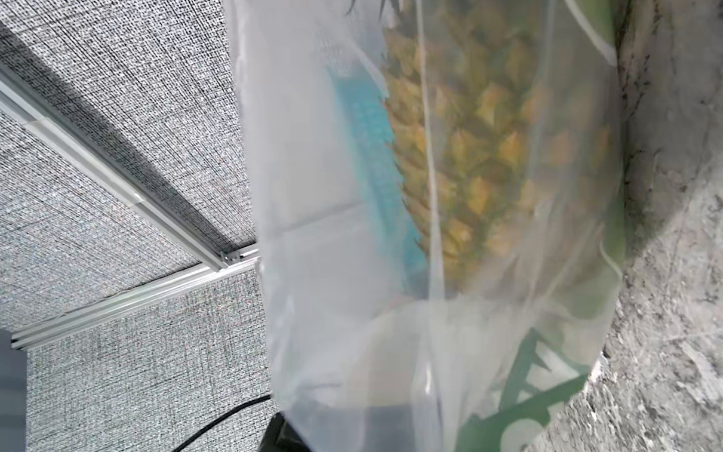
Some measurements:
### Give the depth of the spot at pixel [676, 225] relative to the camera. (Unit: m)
0.148 meters

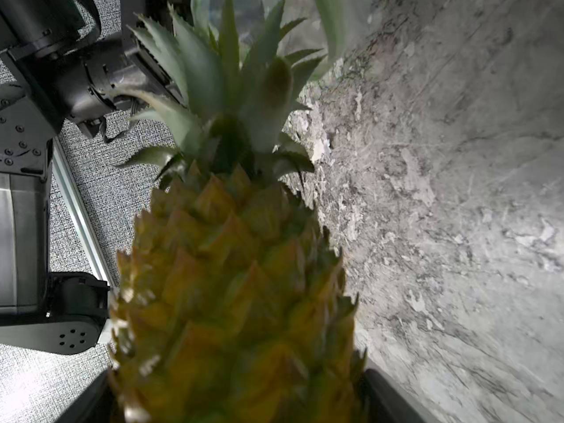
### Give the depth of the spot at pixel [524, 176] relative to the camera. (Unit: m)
0.144 meters

